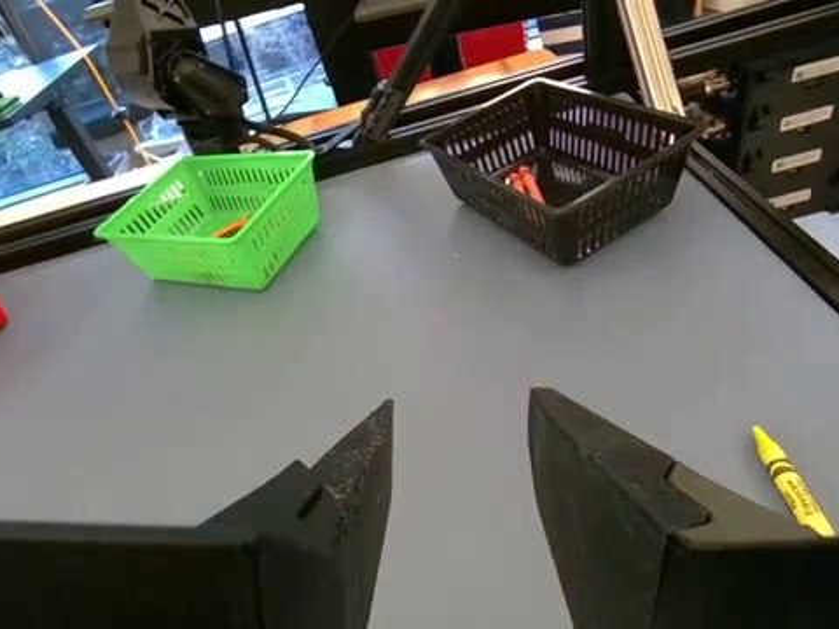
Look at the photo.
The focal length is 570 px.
Before I do anything, I need to know how wide the green tray is.
17.2 cm
what depth is the green tray at
50.0 cm
